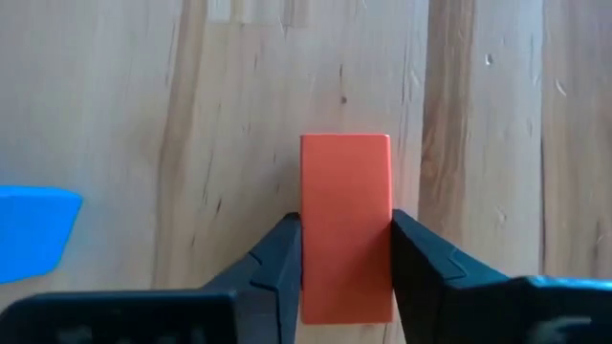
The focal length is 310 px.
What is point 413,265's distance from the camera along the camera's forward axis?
0.074 m

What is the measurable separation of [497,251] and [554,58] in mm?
76

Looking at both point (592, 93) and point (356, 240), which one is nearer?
point (356, 240)

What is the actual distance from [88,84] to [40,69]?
2.0cm

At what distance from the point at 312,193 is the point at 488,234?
68mm

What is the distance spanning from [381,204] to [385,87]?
0.048m

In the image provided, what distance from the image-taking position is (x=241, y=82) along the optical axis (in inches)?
4.63

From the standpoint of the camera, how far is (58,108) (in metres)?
0.118

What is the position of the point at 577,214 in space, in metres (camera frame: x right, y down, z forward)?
(0.097, 0.015, 0.112)

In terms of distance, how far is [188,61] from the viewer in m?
0.119

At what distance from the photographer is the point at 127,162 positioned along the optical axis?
116 millimetres

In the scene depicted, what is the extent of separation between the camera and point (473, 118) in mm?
115

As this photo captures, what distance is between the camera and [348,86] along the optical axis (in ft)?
0.383

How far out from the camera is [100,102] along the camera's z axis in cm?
11.8

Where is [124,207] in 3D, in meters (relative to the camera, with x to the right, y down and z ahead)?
(-0.070, 0.013, 0.115)

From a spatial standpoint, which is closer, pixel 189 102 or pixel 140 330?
pixel 140 330
